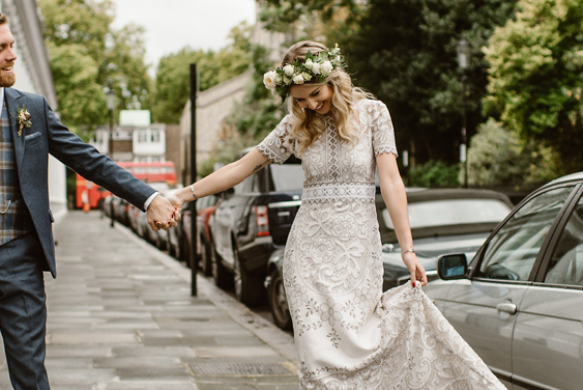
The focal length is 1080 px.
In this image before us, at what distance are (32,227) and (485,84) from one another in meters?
29.8

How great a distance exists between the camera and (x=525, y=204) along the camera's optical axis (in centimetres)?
553

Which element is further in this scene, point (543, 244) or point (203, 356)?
point (203, 356)

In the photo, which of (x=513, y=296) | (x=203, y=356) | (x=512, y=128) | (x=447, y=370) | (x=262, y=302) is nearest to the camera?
(x=447, y=370)

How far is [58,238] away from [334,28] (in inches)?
542

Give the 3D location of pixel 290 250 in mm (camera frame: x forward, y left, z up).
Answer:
(4520, 5, -233)

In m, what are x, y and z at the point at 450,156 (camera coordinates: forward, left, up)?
(35.40, -5.24, 1.27)

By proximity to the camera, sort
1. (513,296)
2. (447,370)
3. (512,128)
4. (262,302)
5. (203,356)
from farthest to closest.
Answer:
(512,128) > (262,302) > (203,356) > (513,296) > (447,370)

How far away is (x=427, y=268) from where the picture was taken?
8.15 meters

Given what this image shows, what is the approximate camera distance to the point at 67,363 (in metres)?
8.48

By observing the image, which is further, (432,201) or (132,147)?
(132,147)

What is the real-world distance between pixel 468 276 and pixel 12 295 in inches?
101

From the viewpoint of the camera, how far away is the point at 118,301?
13546 millimetres

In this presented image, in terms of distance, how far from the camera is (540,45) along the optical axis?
25987mm

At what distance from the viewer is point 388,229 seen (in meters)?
9.34

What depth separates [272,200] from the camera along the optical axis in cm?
1222

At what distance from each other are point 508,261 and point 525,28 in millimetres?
21745

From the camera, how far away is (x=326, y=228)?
4.43m

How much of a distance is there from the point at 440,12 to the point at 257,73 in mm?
13113

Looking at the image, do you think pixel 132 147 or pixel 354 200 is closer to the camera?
pixel 354 200

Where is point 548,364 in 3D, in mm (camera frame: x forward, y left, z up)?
(4572, -1092, -721)

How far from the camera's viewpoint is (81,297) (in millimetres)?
13957

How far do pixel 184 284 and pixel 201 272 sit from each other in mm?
2392
